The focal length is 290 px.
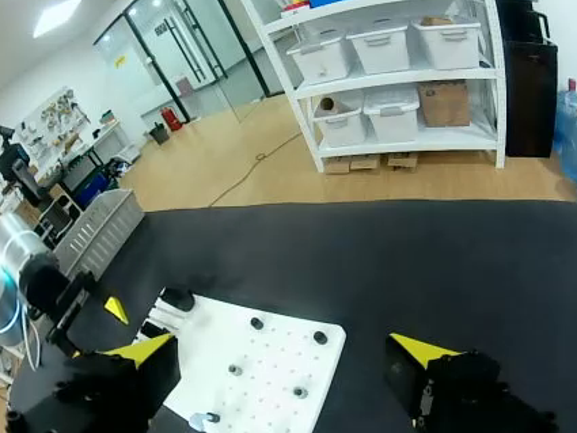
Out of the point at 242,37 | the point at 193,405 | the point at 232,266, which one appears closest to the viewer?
the point at 193,405

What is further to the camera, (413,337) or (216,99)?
(216,99)

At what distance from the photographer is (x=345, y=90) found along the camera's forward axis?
54.96 inches

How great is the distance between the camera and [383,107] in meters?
1.40

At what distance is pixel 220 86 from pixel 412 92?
105.62 inches

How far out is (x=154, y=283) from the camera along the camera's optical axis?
0.46 metres

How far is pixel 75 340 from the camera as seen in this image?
16.92 inches

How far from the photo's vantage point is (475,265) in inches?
10.34

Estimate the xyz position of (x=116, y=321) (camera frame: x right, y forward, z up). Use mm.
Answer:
(-311, 423, -181)

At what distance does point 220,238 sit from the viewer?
471mm

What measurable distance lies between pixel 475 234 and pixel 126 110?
5249mm

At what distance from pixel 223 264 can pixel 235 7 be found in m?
3.52

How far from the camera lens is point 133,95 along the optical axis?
13.375 feet

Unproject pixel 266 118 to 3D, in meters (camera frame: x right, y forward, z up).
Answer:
(-0.234, 2.980, 1.059)

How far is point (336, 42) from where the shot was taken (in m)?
1.24

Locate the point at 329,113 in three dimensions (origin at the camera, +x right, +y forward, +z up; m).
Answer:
(0.225, 1.529, 0.581)

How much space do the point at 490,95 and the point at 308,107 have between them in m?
1.17

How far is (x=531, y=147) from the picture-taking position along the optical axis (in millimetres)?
1166

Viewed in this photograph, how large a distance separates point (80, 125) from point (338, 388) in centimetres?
492.4

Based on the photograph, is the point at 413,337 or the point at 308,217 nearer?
the point at 413,337

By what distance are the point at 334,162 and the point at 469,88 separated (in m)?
1.07

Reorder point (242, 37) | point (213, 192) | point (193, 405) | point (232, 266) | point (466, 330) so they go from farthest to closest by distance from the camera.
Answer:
point (242, 37)
point (213, 192)
point (232, 266)
point (193, 405)
point (466, 330)

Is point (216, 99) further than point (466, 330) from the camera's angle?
Yes
